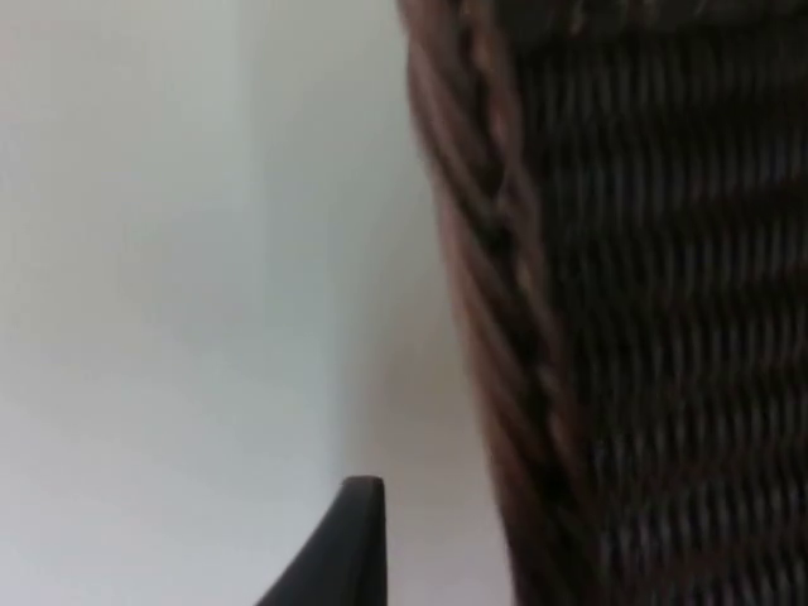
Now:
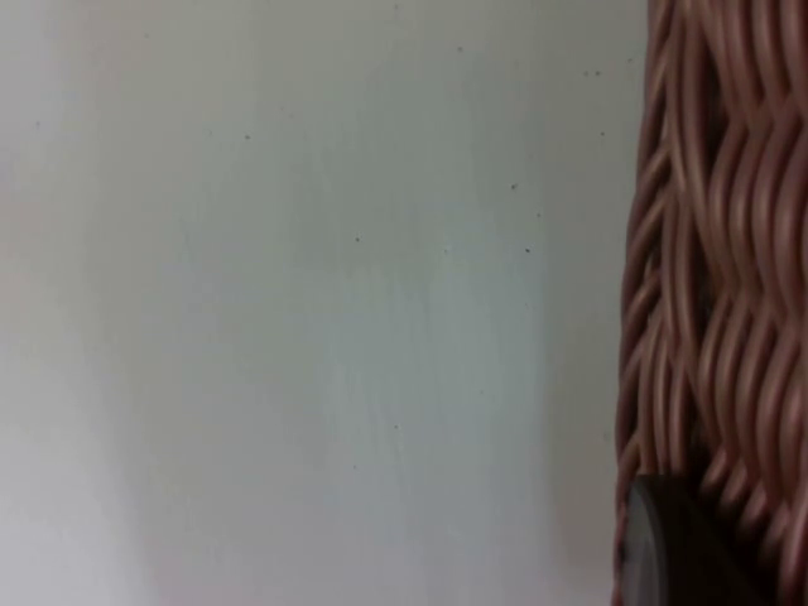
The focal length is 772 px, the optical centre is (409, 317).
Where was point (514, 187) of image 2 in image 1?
out of view
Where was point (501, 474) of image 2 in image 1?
out of view
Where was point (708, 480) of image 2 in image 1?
moved
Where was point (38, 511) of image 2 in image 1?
out of view
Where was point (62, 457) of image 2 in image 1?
out of view
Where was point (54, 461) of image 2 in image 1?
out of view
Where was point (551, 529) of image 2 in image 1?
out of view
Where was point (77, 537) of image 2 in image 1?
out of view
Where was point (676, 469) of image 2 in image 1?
moved
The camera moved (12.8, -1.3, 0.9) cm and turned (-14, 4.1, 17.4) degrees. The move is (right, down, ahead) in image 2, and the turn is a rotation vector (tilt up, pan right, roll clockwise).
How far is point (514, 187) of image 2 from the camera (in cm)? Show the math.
Same point in image 1: out of view, so can't triangulate
Estimated depth: about 24.2 cm
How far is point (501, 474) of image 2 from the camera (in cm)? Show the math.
Same point in image 1: out of view, so can't triangulate
Estimated depth: about 25.6 cm
